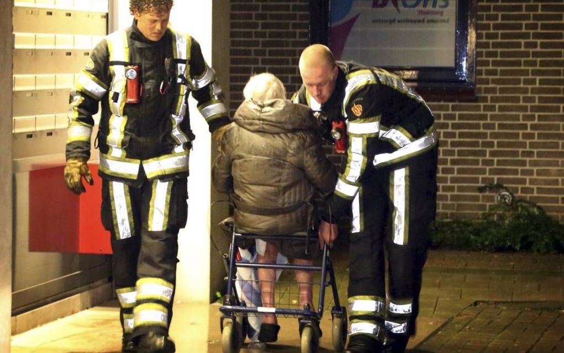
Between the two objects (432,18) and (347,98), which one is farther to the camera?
(432,18)

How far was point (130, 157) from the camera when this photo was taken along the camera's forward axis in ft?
40.4

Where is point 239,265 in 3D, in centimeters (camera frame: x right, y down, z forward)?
(-24, 50, 1245)

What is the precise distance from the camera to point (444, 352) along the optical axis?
43.2 feet

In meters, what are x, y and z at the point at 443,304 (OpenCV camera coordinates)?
(1.16, 0.92, 15.95)

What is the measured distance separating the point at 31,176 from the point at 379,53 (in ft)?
28.0

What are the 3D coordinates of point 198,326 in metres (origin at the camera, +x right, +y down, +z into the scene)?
(-0.54, 0.97, 14.35)

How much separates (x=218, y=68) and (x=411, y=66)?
657 centimetres

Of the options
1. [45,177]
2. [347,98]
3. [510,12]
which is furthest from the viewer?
[510,12]

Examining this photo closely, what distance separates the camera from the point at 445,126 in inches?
859

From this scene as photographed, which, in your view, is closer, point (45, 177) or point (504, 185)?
point (45, 177)

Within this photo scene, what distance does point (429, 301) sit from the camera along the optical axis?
1613 centimetres

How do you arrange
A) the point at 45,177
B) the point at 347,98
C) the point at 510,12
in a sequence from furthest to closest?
1. the point at 510,12
2. the point at 45,177
3. the point at 347,98

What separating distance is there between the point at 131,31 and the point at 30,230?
2316 millimetres

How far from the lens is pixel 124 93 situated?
1209cm

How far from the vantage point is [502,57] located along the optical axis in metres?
21.5

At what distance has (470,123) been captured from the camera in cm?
2176

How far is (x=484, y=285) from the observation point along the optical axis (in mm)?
17335

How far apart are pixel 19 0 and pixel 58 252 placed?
6.27 ft

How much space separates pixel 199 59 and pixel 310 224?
124 cm

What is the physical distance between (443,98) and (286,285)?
17.7 ft

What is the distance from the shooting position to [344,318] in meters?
12.7

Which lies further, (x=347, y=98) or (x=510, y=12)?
(x=510, y=12)
